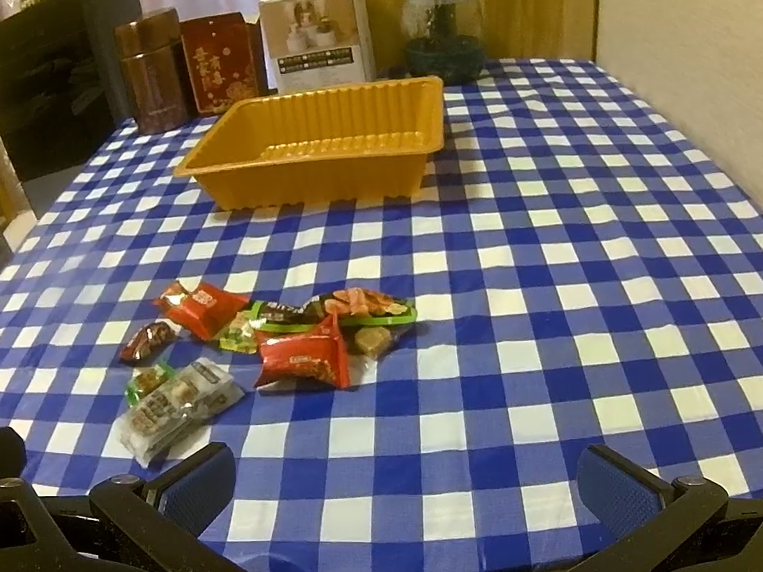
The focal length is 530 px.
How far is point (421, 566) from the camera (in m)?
0.251
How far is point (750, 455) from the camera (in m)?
0.270
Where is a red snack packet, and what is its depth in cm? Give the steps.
Location: (312, 354)
Endpoints: (260, 350), (346, 351)
Apparent span = sqrt((346 - 260)**2 + (351 - 350)**2) = 86 px
True span ~ 5.7 cm
Distance = focal length * true span / apparent span = 530 * 5.7 / 86 = 35.1 cm
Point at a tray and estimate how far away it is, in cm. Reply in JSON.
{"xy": [296, 135], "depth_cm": 64.4}
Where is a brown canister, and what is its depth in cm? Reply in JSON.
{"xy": [152, 59], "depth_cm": 67.0}
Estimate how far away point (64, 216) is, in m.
0.579
